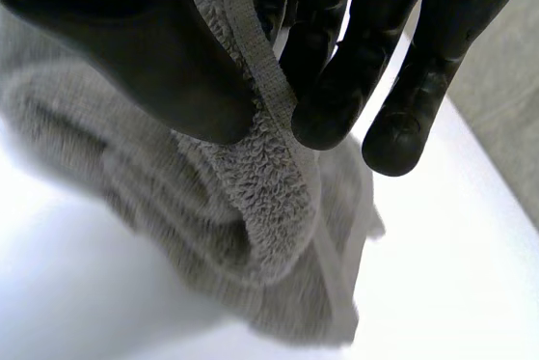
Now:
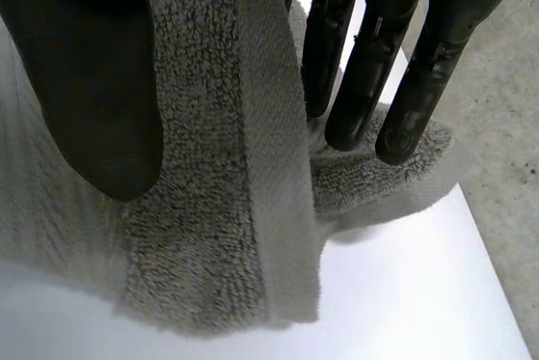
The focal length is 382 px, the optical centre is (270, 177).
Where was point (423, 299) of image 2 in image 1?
[529, 321]
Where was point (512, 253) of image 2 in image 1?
out of view
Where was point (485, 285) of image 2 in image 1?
out of view
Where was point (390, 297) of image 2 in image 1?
[509, 323]
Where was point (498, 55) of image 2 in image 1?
out of view
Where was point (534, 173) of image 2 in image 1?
out of view
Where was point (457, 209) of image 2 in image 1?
[537, 248]
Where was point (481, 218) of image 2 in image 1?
out of view
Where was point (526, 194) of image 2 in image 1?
out of view
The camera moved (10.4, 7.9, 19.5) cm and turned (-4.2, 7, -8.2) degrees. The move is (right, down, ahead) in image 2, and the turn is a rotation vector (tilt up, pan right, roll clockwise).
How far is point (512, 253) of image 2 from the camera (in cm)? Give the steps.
Match in image 1: out of view, so can't triangulate
Depth ≈ 43.4 cm
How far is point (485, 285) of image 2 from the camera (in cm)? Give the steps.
Match in image 1: out of view, so can't triangulate
Depth ≈ 39.5 cm
